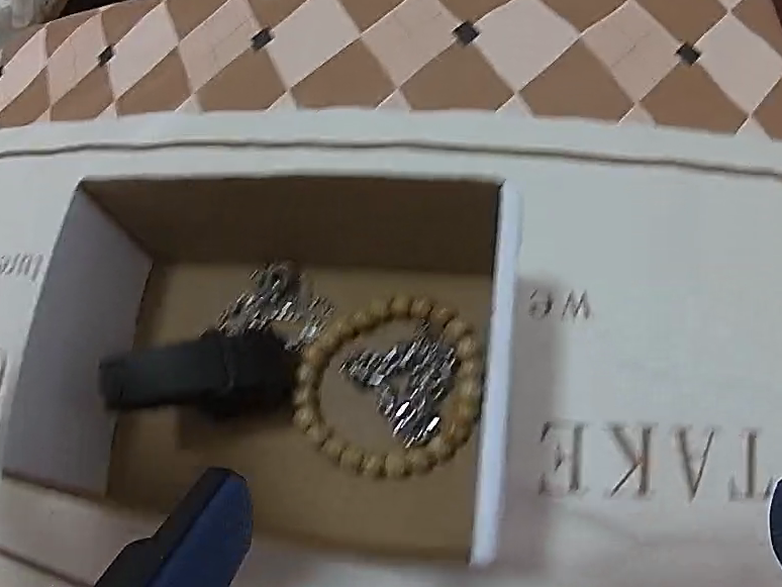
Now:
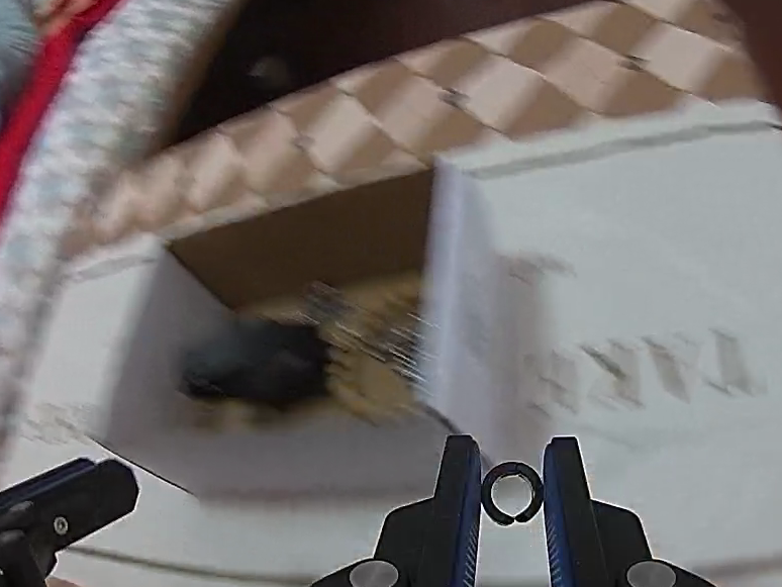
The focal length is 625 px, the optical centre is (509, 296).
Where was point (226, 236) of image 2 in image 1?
[173, 197]
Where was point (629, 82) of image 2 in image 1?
[683, 80]
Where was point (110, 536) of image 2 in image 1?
[10, 529]
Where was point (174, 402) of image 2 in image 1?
[91, 398]
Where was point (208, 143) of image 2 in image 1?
[147, 14]
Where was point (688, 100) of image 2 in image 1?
[745, 125]
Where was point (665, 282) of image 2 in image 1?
[698, 357]
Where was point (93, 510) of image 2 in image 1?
moved
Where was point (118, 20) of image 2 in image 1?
out of view
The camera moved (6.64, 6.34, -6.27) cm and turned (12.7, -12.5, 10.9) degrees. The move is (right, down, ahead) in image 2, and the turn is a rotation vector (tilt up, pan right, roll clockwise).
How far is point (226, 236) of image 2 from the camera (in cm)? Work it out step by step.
In image 1: (173, 197)
Lens distortion: too large to triangulate
Depth by eye ≈ 30.0 cm
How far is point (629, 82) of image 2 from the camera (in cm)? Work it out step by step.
In image 1: (683, 80)
Lens distortion: too large to triangulate
Depth by eye ≈ 36.2 cm
